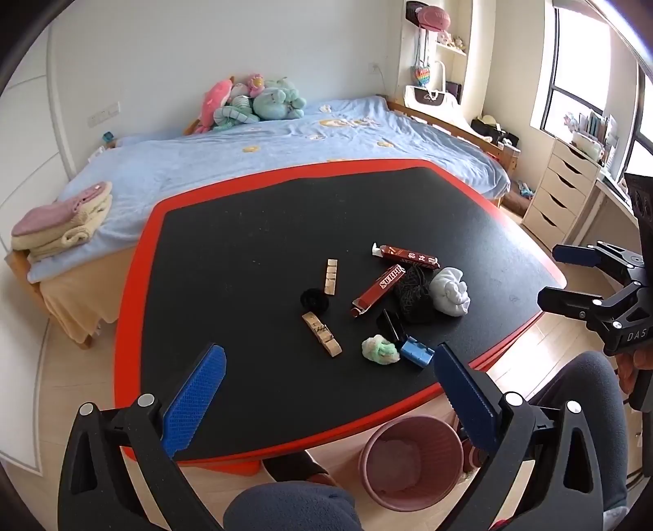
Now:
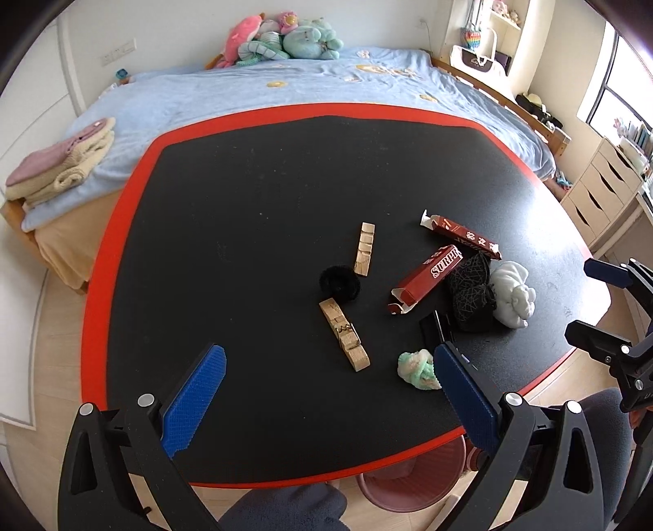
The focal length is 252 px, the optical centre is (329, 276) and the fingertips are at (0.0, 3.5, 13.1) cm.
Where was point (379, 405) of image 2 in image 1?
[351, 378]
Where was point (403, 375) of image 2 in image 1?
[365, 355]
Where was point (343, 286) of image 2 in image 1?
[317, 301]
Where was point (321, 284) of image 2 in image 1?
[302, 301]
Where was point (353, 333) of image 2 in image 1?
[327, 331]
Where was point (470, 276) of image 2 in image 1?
[408, 282]
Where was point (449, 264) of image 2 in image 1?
[394, 277]
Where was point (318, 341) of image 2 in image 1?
[302, 342]
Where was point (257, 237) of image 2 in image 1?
[252, 277]
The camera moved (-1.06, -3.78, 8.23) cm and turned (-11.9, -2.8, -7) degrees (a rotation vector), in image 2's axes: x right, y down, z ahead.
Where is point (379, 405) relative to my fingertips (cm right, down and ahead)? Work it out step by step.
In image 1: (351, 378)
Lens distortion: too large to triangulate
Depth ≈ 15.6 cm
Right of the camera ≈ 3.4 cm
Down from the camera ≈ 8.9 cm
Offset = (right, down, depth) - fingertips = (3.4, 8.9, 15.6) - (0.0, 3.5, 13.1) = (3.4, 5.4, 2.5) cm
Between the fingers? no
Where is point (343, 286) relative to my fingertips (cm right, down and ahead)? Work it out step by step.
In image 1: (317, 301)
Lens distortion: small
With the camera's turn undone = (317, 301) rotated by (11.9, 2.8, 7) degrees = (330, 248)
Parallax in y = 248 - 286 = -38 px
Pixels from centre = 248 - 276 = -28 px
Depth = (focal length × move down - pixels from centre × move ahead) / parallax = (252 × (-3.78) - (-28) × 8.23) / (-38) = (-952.56 - (-230.44)) / (-38) = -722.12 / (-38) = 19.0 cm
Right of the camera = (x - centre x) × depth / focal length = (343 - 329) × 19.0 / 252 = 1.1 cm
Down from the camera = (y - centre y) × depth / focal length = (286 - 276) × 19.0 / 252 = 0.8 cm
Offset = (right, down, depth) - fingertips = (1.1, 0.8, 19.0) - (0.0, 3.5, 13.1) = (1.1, -2.7, 5.9) cm
Between the fingers? no
